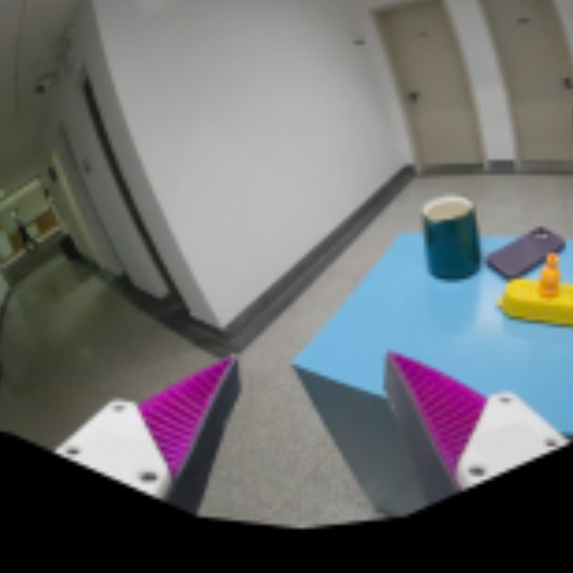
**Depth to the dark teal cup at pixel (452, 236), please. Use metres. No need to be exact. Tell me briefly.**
Depth: 0.5m.

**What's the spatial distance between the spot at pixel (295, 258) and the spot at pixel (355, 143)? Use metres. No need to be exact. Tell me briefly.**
I'd say 1.3m.

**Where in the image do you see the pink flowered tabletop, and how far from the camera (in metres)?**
I can't answer that: there isn't a pink flowered tabletop in the photo.

